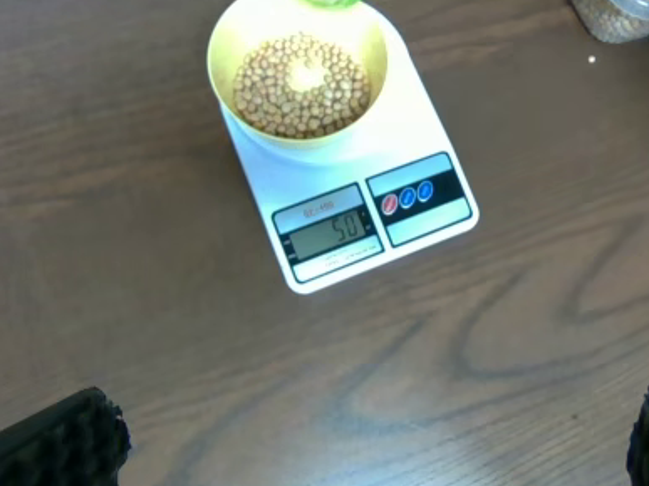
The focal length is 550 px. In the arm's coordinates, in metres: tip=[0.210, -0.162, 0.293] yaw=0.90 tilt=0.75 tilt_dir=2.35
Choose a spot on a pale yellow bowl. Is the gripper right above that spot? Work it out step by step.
Pale yellow bowl: at (269, 15)
Where the gripper would land: (334, 407)
Offset right in the picture ≈ -0.056 m
Offset up in the picture ≈ 0.260 m
Picture right, in the arm's axes = (cos(yaw), sin(yaw)) = (cos(0.90), sin(0.90)) = (0.622, 0.783)
Picture up, in the arm's axes = (-sin(yaw), cos(yaw)) = (-0.783, 0.622)
Move = offset right × picture right + offset up × picture up = -0.056 × (0.622, 0.783) + 0.260 × (-0.783, 0.622) = (-0.238, 0.118) m
New position = tip + move = (0.210, -0.162) + (-0.238, 0.118) = (-0.028, -0.044) m
Distance to move = √((-0.238)² + 0.118²) = 0.266 m
Lined up (within 0.02 m)? 0.266 ≥ 0.02, so no
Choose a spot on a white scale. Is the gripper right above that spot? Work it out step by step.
White scale: at (363, 203)
Where the gripper would land: (334, 407)
Offset right in the picture ≈ 0.016 m
Offset up in the picture ≈ 0.143 m
Picture right, in the arm's axes = (cos(yaw), sin(yaw)) = (cos(0.90), sin(0.90)) = (0.622, 0.783)
Picture up, in the arm's axes = (-sin(yaw), cos(yaw)) = (-0.783, 0.622)
Move = offset right × picture right + offset up × picture up = 0.016 × (0.622, 0.783) + 0.143 × (-0.783, 0.622) = (-0.102, 0.101) m
New position = tip + move = (0.210, -0.162) + (-0.102, 0.101) = (0.108, -0.061) m
Distance to move = √((-0.102)² + 0.101²) = 0.144 m
Lined up (within 0.02 m)? 0.144 ≥ 0.02, so no
